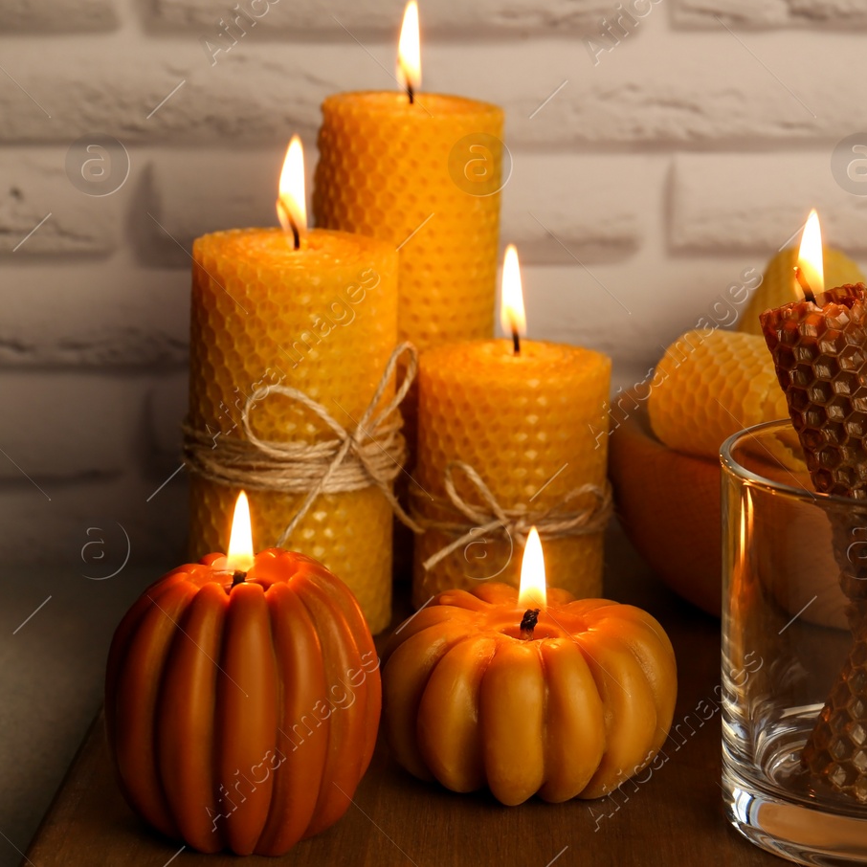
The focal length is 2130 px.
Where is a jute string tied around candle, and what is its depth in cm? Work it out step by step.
Location: (311, 458)
Endpoints: (191, 471), (400, 431)
Size in pixels = √((400 − 191)² + (471 − 431)²) = 213 px
Real size ≈ 5.7 cm
Distance from the camera = focal length × real size / size in pixels = 2130 × 5.7 / 213 = 57.0 cm
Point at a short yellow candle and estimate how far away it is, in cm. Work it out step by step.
Location: (308, 353)
Endpoints: (294, 142), (372, 629)
Size in pixels = √((372 − 294)² + (629 − 142)²) = 493 px
Real size ≈ 13.1 cm
Distance from the camera = focal length × real size / size in pixels = 2130 × 13.1 / 493 = 56.6 cm
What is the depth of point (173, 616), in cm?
48.3
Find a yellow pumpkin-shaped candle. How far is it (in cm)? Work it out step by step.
Location: (526, 691)
Endpoints: (386, 691), (674, 691)
Size in pixels = 674 − 386 = 288 px
Real size ≈ 6.9 cm
Distance from the camera = focal length × real size / size in pixels = 2130 × 6.9 / 288 = 51.0 cm
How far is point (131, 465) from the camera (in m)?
0.698
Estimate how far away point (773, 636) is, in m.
0.489
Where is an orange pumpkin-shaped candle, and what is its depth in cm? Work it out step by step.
Location: (242, 699)
Endpoints: (224, 849), (245, 497)
Size in pixels = √((245 − 224)² + (849 − 497)²) = 353 px
Real size ≈ 8.0 cm
Distance from the camera = focal length × real size / size in pixels = 2130 × 8.0 / 353 = 48.3 cm
